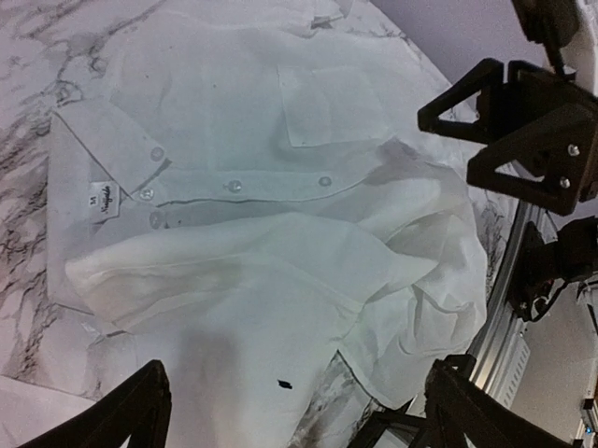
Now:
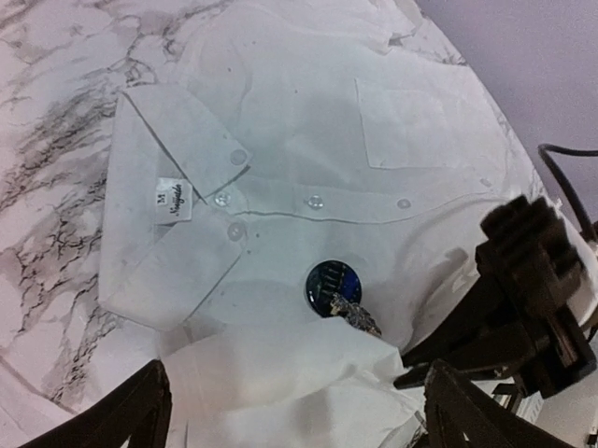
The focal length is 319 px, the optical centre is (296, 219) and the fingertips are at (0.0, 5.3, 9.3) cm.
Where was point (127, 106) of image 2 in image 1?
[60, 124]
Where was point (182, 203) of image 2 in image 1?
[111, 202]
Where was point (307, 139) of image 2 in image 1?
[227, 128]
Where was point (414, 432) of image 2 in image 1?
[364, 409]
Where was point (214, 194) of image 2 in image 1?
[139, 190]
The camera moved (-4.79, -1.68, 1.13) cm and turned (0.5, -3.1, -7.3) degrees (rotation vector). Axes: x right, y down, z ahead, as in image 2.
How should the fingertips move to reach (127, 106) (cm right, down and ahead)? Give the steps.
Same point in image 1: (60, 124)
Lens distortion: too large to triangulate
Depth by eye ≈ 20.9 cm
Right of the camera ≈ -12.8 cm
Down from the camera ≈ -8.6 cm
From the fingertips = (right, down, depth) - fingertips = (-12.8, -8.6, 20.9) - (0.0, 5.3, 9.3) = (-12.8, -13.9, 11.6) cm
Is that point where the fingertips would close? no
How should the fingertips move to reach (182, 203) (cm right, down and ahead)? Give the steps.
Same point in image 1: (111, 202)
Lens distortion: too large to triangulate
Depth by eye ≈ 20.5 cm
Right of the camera ≈ -7.6 cm
Down from the camera ≈ -1.0 cm
From the fingertips = (right, down, depth) - fingertips = (-7.6, -1.0, 20.5) - (0.0, 5.3, 9.3) = (-7.6, -6.3, 11.2) cm
Is that point where the fingertips would close? no
